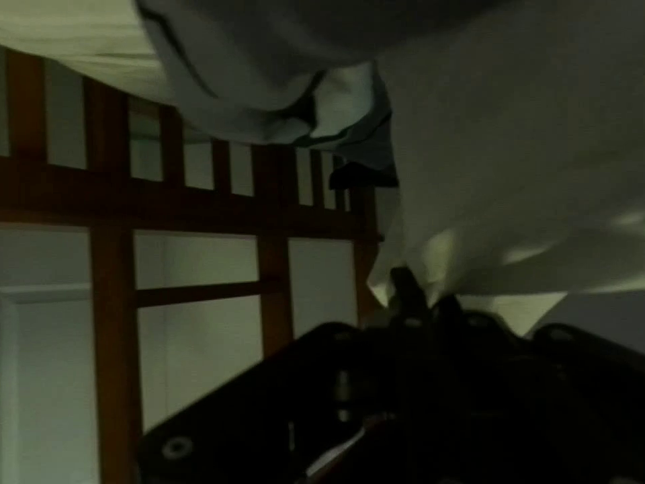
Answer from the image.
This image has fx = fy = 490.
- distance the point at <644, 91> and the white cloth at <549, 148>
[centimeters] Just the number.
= 2.5
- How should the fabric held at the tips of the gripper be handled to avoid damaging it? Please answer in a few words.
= Grip firmly, pull gently, avoid snagging.
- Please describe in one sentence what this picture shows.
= In a dimly lit room, a dark gripper holds a piece of pale fabric, with more fabric hanging above and a brown slatted wooden frame standing to the left in front of a pale wall.
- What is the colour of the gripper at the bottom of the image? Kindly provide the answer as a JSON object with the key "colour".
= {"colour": "black"}
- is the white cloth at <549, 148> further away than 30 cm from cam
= No.
